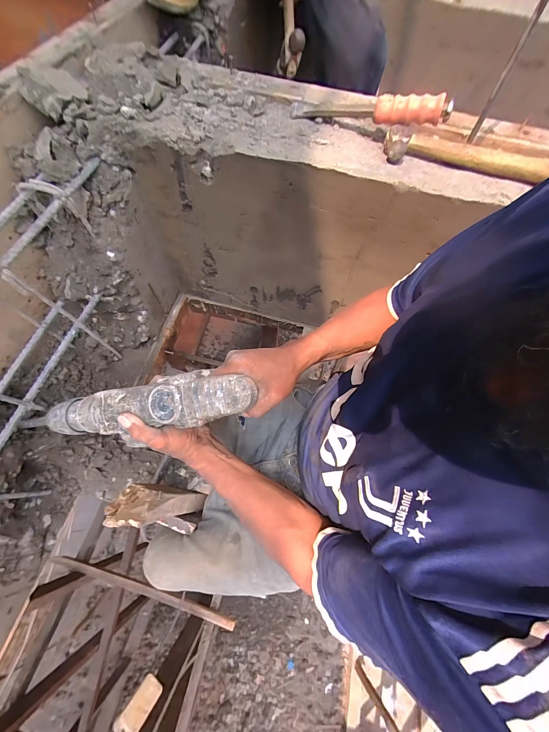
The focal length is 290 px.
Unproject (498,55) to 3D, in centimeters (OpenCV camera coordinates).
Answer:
(57.0, -79.0, 73.1)

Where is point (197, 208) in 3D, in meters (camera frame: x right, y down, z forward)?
(-0.141, -0.288, 0.525)

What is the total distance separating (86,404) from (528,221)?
1.732 ft

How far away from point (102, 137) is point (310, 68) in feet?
1.70

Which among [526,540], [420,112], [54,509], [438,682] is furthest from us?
[54,509]

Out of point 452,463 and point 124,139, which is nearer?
point 452,463

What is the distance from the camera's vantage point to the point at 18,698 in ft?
4.19

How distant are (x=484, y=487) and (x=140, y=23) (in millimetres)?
987

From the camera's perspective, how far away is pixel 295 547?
0.35 meters

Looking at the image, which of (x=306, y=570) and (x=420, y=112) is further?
(x=420, y=112)

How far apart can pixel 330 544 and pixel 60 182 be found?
0.64 metres

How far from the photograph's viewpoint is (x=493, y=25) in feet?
2.31

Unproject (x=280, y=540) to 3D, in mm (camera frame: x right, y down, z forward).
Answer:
(8, 220, 363)

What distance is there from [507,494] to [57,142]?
0.66 m

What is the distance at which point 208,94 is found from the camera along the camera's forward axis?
1.564 ft

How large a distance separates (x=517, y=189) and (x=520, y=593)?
498 mm

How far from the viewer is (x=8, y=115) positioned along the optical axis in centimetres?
44.4

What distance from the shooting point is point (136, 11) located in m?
0.59

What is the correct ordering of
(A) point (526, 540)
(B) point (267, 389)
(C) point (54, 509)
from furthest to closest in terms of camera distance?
(C) point (54, 509) > (B) point (267, 389) > (A) point (526, 540)

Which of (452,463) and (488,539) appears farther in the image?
(452,463)

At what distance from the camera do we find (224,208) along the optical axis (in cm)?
51.0

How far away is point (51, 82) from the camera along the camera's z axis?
0.45 m

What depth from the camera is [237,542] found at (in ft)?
1.62
